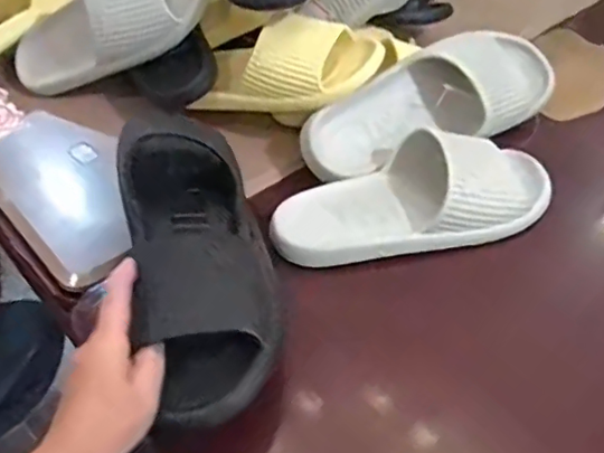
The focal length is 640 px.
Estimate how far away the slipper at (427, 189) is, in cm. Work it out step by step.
Edges: (268, 223), (550, 180)
Physical size parallel to the image plane ≈ 27.0 cm
Size in pixels = sqrt((550 - 268)^2 + (223 - 180)^2) = 285 px
Distance from the camera = focal length * physical size / size in pixels = 640 * 27.0 / 285 = 60.6 cm
